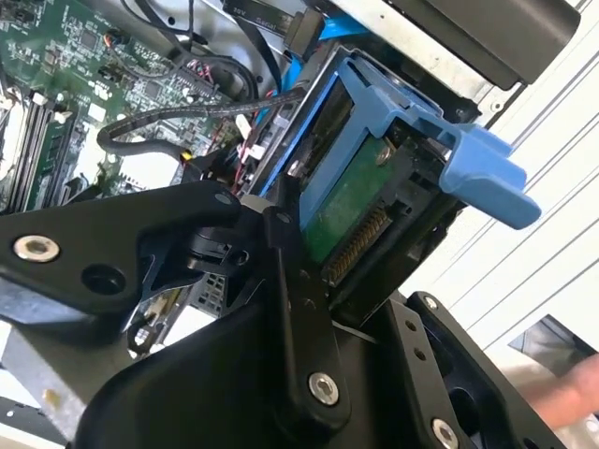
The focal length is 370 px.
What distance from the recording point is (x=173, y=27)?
0.300 metres

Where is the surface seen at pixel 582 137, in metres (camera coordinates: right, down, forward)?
(0.245, -0.074, 0.315)

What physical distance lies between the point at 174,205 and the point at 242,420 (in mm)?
55

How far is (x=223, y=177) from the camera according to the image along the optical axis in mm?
289

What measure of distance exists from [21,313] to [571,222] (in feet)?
1.395

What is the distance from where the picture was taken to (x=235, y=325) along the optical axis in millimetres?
78

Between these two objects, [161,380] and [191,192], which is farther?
[191,192]

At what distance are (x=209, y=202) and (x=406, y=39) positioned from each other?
10.6 cm

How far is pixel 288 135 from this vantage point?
0.620ft

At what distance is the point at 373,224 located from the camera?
3.81 inches

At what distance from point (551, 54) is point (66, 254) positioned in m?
0.178

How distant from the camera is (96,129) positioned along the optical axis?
0.332 m

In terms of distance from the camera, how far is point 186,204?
0.097 meters

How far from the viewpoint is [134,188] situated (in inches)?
13.96

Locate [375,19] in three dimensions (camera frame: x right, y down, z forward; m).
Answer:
(0.031, -0.080, 0.145)

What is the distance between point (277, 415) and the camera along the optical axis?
0.209ft

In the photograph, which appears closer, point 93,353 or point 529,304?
point 93,353

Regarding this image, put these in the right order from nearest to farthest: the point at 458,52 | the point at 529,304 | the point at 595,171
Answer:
the point at 458,52 → the point at 595,171 → the point at 529,304

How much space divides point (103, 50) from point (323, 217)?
285mm

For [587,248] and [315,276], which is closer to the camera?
[315,276]

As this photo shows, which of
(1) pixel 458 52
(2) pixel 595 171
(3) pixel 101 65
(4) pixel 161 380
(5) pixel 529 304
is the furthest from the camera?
(5) pixel 529 304

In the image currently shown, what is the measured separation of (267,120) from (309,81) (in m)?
0.062

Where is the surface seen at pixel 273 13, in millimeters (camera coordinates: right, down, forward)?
(-8, -70, 123)
